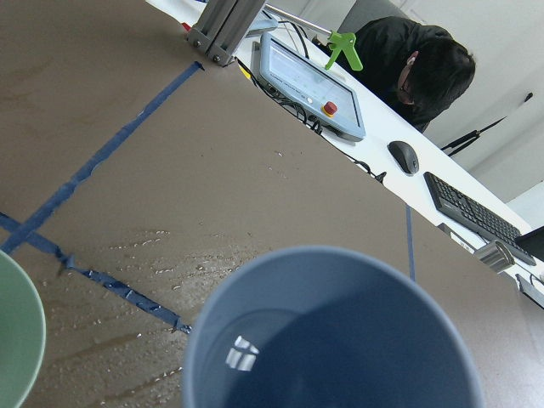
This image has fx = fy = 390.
Which direction must the mouse be moved, horizontally, to be centred in the photograph?
left
Considering the location of the mouse at [401, 150], what displacement along the camera's left/right, up/down and forward/back would the keyboard at [452, 203] need to reach it? Report lengths in m. Roughly is fine.
left: 0.14 meters, up: 0.14 meters, back: 0.01 meters
